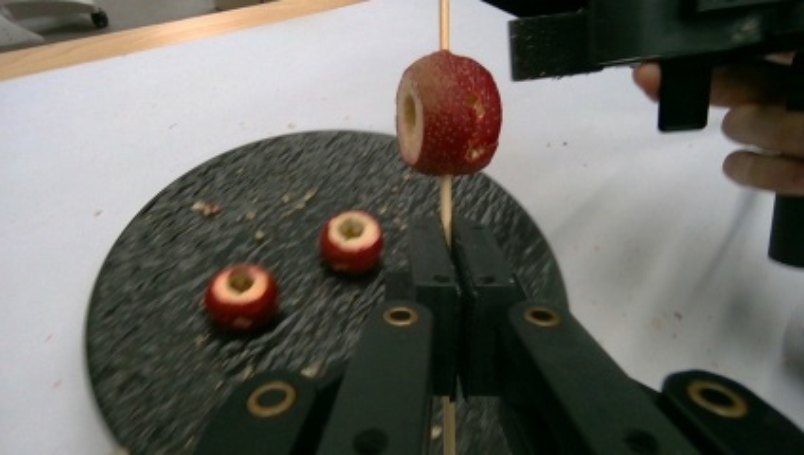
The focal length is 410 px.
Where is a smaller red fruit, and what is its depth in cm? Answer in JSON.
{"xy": [241, 304], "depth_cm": 16.6}
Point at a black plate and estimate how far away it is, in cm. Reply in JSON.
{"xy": [169, 364], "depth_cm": 15.7}
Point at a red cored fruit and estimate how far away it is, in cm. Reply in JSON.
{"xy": [448, 93], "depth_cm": 8.2}
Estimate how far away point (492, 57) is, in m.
0.415
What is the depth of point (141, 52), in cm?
34.7
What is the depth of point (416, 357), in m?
0.062
